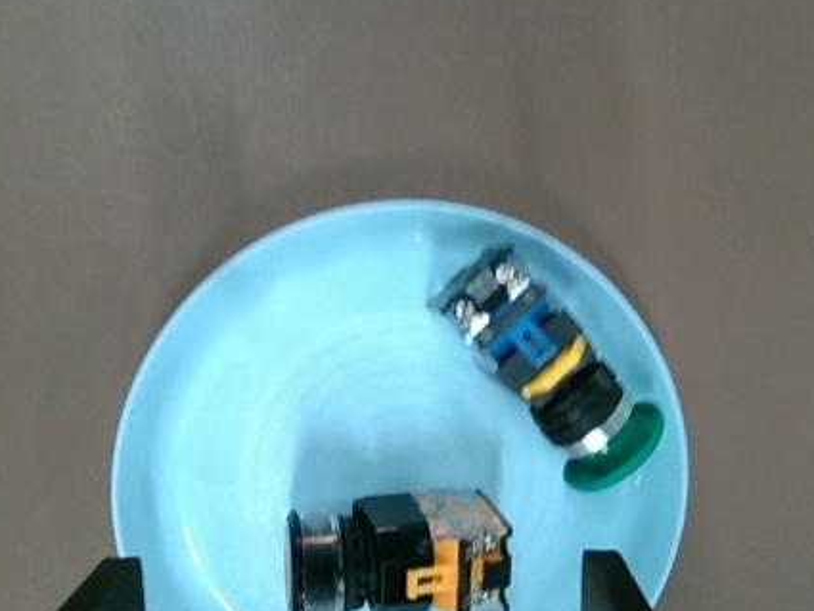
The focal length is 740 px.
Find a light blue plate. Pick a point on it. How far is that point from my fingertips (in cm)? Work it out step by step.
Where the fingertips would meet: pixel (367, 570), depth ≈ 16.4 cm
Light blue plate: pixel (303, 385), depth ≈ 24.7 cm
Ahead = object depth - fingertip depth = 24.7 - 16.4 = 8.3 cm
Right of the fingertips ≈ -2.6 cm
Down from the fingertips ≈ -3.0 cm
Straight-line distance = √(ahead² + right² + down²) = √(8.3² + (-2.6)² + (-3.0)²) = 9.2 cm
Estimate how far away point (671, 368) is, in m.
0.261
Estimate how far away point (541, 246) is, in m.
0.232
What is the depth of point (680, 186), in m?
0.256
